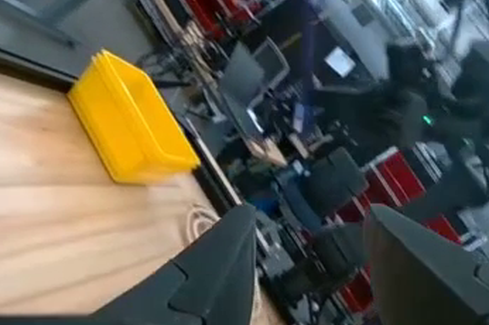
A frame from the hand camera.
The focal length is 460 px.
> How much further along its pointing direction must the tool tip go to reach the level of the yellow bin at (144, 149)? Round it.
15 inches
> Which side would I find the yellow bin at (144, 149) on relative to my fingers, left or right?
left
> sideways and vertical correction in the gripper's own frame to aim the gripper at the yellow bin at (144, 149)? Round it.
6 inches to the left / 5 inches down
